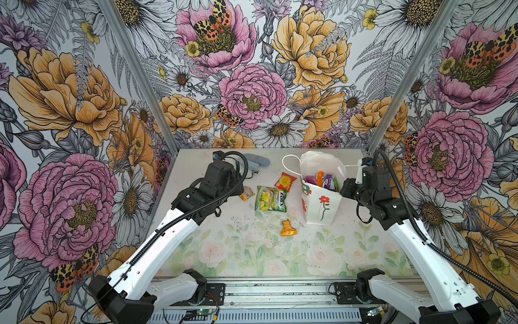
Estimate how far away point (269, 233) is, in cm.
90.6
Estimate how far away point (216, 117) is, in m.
1.093
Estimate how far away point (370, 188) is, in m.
0.574
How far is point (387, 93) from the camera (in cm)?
101.3
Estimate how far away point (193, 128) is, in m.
1.149
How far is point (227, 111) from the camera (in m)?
1.065
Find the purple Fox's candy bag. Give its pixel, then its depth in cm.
(327, 180), 85.7 cm
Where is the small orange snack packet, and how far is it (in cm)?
(288, 230), 90.0 cm
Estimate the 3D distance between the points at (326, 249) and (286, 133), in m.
0.648
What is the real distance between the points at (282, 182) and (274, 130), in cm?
30.8
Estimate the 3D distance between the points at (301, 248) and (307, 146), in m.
0.641
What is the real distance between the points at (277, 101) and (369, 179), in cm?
62.9
